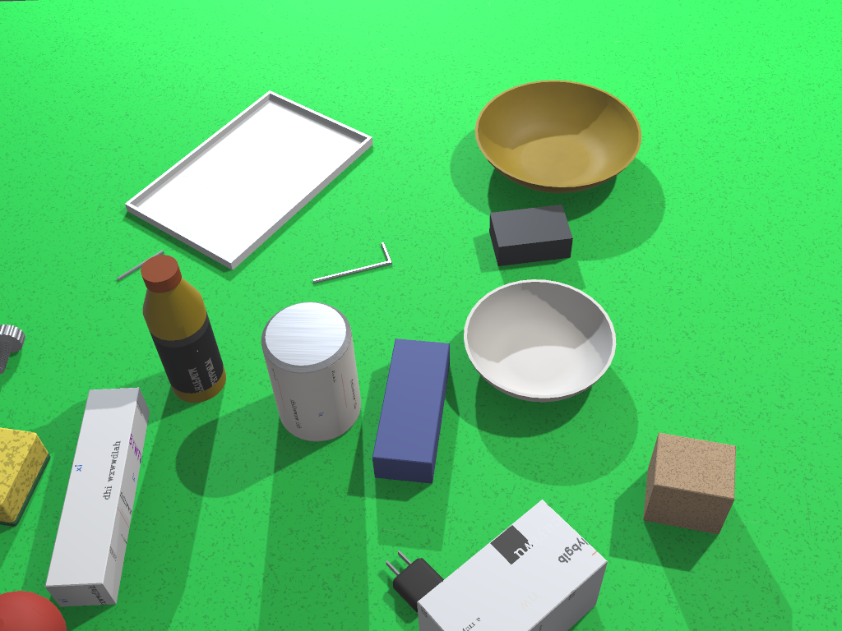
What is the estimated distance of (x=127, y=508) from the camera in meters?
0.795

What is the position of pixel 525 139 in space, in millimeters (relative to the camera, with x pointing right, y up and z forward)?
(119, 200, 1092)

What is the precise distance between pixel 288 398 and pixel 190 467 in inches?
4.54

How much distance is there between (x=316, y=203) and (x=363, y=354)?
215 millimetres

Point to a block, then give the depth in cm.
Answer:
[530, 235], 96.2 cm

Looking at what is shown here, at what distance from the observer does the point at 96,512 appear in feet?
2.514

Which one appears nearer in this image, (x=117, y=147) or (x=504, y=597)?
(x=504, y=597)

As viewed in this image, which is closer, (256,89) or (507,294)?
(507,294)

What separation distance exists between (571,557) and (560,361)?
0.793ft

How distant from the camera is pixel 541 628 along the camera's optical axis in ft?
2.208

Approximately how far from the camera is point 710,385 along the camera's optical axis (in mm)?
873

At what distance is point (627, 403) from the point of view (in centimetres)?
86.3

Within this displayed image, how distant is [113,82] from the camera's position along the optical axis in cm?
119.1

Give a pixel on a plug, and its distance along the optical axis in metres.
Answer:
[414, 580], 0.745 metres

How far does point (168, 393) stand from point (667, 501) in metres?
0.451

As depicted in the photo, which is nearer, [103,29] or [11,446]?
[11,446]

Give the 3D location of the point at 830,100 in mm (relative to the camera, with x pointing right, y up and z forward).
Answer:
(479, 252, 1127)

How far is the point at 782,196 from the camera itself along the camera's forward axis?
1027 mm

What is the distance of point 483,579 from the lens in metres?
0.679
